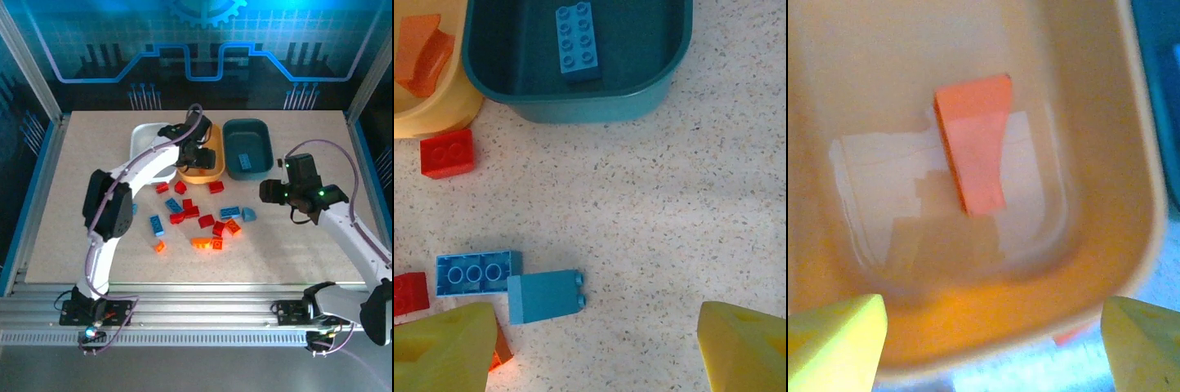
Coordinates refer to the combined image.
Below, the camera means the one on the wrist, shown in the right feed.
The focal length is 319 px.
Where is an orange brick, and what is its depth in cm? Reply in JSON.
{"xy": [972, 151], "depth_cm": 15.3}
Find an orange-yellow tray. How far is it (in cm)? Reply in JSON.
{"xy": [1118, 245], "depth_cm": 15.3}
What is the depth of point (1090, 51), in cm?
15.6
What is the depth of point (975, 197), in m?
0.154
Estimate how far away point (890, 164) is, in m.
0.182
